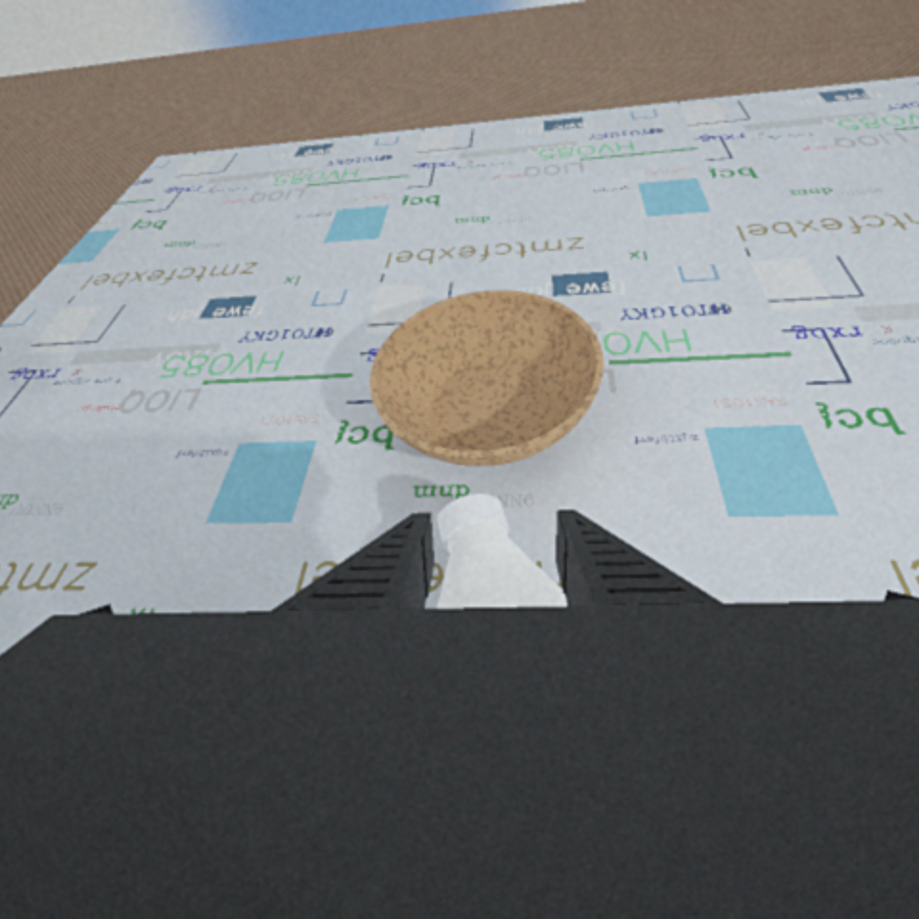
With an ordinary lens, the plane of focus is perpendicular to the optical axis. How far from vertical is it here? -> 54°.
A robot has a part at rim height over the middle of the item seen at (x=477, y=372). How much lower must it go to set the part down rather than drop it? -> 0.035 metres.
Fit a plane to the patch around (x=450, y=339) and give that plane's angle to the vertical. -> 36°.
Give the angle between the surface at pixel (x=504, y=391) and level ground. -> 0°.
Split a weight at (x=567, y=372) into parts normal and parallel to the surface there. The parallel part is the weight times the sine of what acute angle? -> 51°.
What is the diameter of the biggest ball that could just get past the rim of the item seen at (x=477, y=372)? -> 0.119 metres.
